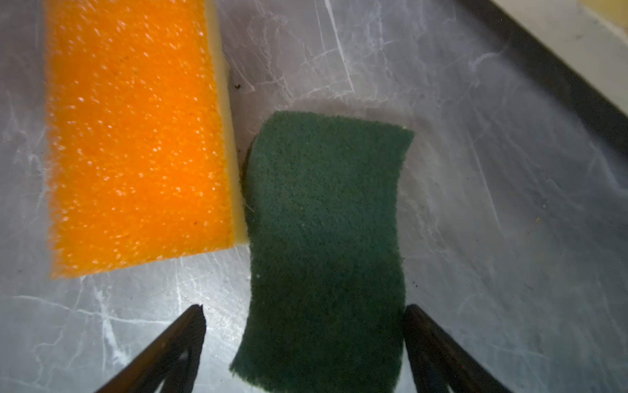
to point at the green-topped sponge located at x=326, y=220 how must the gripper move in left right and up down
No need to be exact. Say it as you would aloud.
=> right: one centimetre, then up: four centimetres
